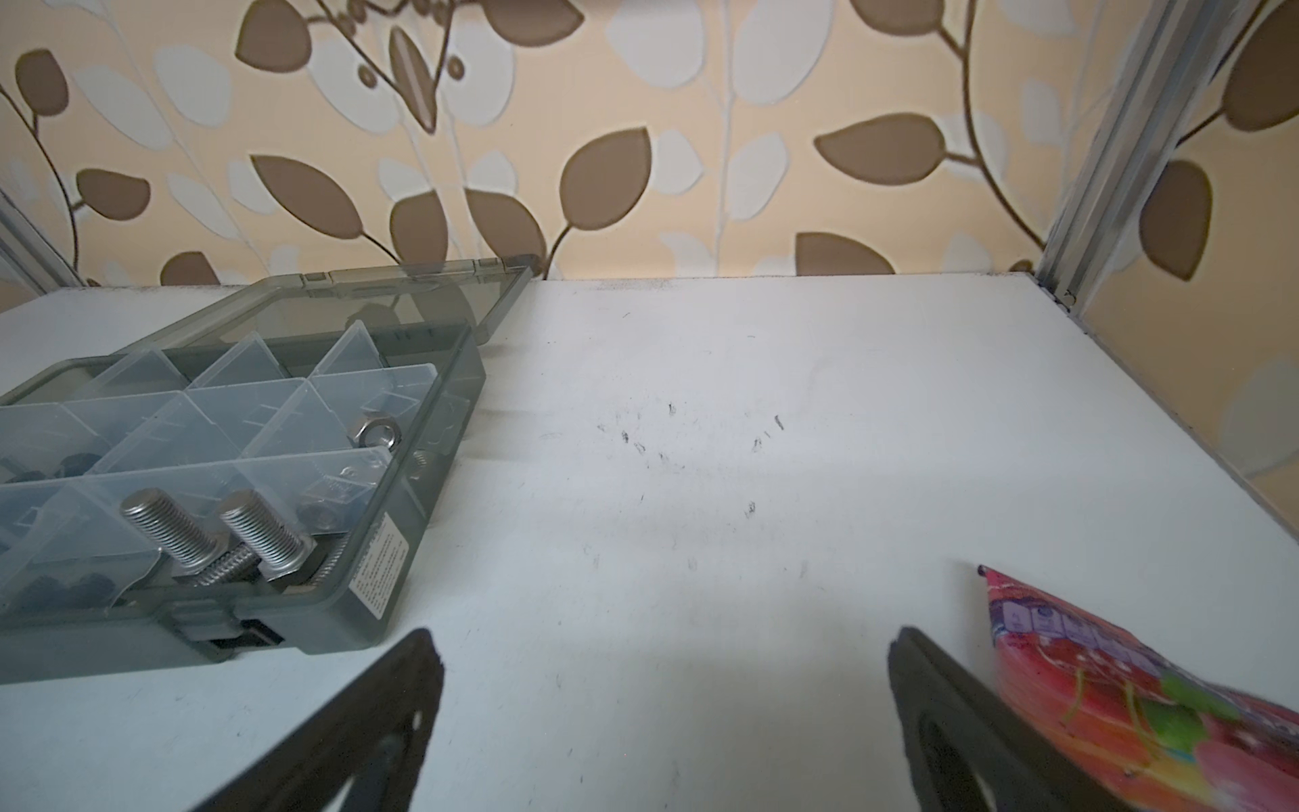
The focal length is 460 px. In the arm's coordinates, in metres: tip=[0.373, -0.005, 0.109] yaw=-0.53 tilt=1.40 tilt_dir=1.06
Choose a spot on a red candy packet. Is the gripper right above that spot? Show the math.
Red candy packet: pixel (1184, 742)
Where the gripper would land: (683, 809)
Error right in the image ≈ 0.136 m
Error up in the image ≈ 0.002 m
Image right, in the arm's axes = (cos(yaw), sin(yaw)) = (cos(-0.53), sin(-0.53)) = (0.863, -0.506)
Image up, in the arm's axes = (-sin(yaw), cos(yaw)) = (0.506, 0.863)
Move = error right × image right + error up × image up = 0.136 × (0.863, -0.506) + 0.002 × (0.506, 0.863) = (0.118, -0.067) m
Target = tip + move = (0.373, -0.005) + (0.118, -0.067) = (0.491, -0.072) m
Distance to move = √(0.118² + (-0.067)²) = 0.136 m
Lined up (within 0.02 m)? 0.136 ≥ 0.02, so no
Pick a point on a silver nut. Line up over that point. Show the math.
Silver nut: pixel (376, 430)
Where the gripper would land: (683, 809)
Error right in the image ≈ -0.174 m
Error up in the image ≈ 0.159 m
Image right, in the arm's axes = (cos(yaw), sin(yaw)) = (cos(-0.53), sin(-0.53)) = (0.863, -0.506)
Image up, in the arm's axes = (-sin(yaw), cos(yaw)) = (0.506, 0.863)
Move = error right × image right + error up × image up = -0.174 × (0.863, -0.506) + 0.159 × (0.506, 0.863) = (-0.070, 0.225) m
Target = tip + move = (0.373, -0.005) + (-0.070, 0.225) = (0.303, 0.220) m
Distance to move = √((-0.070)² + 0.225²) = 0.236 m
Lined up before moving (within 0.02 m)? 0.236 ≥ 0.02, so no
